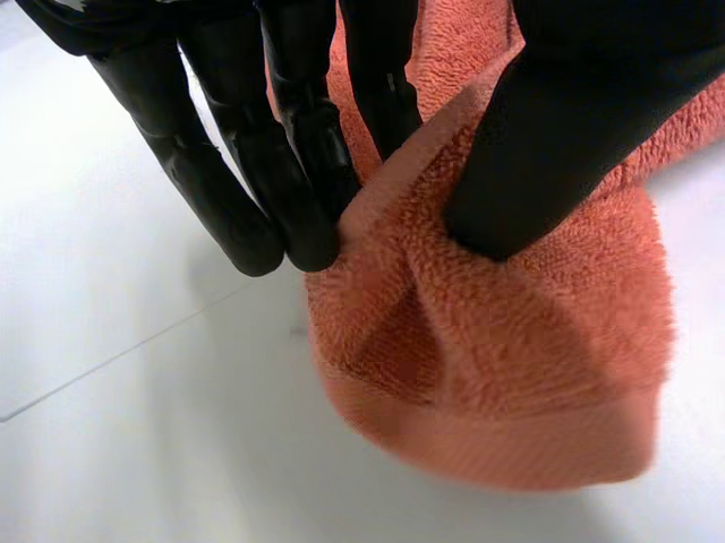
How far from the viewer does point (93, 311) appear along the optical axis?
0.182 metres

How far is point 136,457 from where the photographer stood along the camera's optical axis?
0.146m

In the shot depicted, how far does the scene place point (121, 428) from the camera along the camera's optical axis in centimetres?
15.1

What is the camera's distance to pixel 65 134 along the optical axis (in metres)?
0.250

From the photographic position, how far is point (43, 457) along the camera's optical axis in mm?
151

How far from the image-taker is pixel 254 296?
0.165 metres

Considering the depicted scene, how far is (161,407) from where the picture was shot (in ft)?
0.496

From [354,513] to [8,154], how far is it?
270 millimetres

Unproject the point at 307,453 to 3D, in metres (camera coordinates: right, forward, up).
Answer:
(-0.018, 0.140, -0.056)

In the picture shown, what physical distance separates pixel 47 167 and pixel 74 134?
0.085 ft

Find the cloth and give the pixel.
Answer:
(499,361)

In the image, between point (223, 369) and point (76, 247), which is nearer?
point (223, 369)

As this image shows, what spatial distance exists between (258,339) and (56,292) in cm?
10.4

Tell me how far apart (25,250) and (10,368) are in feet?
0.202

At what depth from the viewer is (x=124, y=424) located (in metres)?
0.151

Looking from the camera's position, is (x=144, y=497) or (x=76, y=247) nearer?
(x=144, y=497)

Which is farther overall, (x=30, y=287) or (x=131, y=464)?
(x=30, y=287)

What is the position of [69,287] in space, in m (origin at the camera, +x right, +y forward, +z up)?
(-0.128, 0.192, -0.006)
